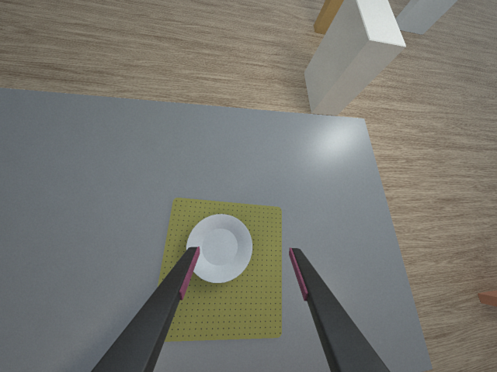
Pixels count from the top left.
Estimate the distance between the camera and the plate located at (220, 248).
0.408 metres
How far away along the pointing direction is point (167, 169) from the gripper fingertips?
0.316 metres
Gripper needs to face point (221, 360). What's the shift across and up/down?
left 0.048 metres and down 0.343 metres
How far must you still advance to be level with point (252, 335)?
0.144 metres
In the end effector frame, what up/down move lines me up with point (252, 335)?
down 0.317 metres
Would point (221, 360) remain out ahead of the end effector after it moves 0.08 metres forward? Return a boolean.
true
Relative to the gripper, is the plate on the left? Return a boolean.
true
